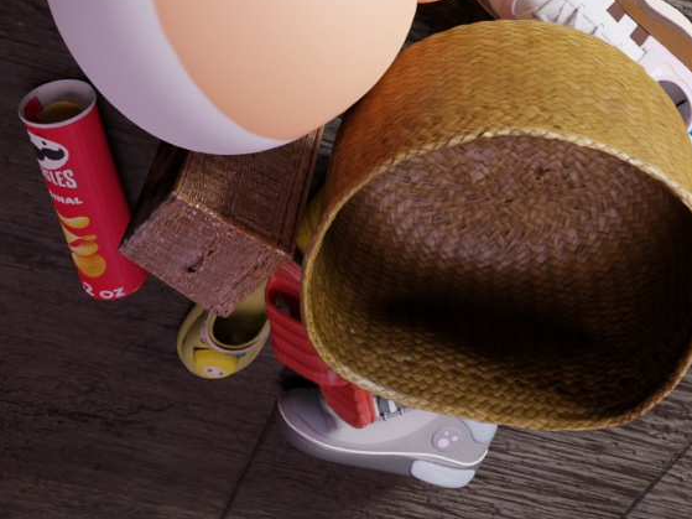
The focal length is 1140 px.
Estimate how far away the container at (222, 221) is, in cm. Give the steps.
Edges: (120, 250), (322, 129)
True size parallel to the image plane ≈ 20.6 cm
Size in pixels = √((322 − 120)² + (250 − 129)²) = 235 px
Distance from the camera = focal length × true size ÷ size in pixels = 1140 × 20.6 ÷ 235 = 99.9 cm
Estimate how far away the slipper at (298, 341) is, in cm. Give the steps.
Edges: (273, 274), (361, 428)
True size parallel to the image plane ≈ 18.0 cm
Size in pixels = √((361 − 273)² + (428 − 274)²) = 177 px
Distance from the camera = focal length × true size ÷ size in pixels = 1140 × 18.0 ÷ 177 = 115.9 cm
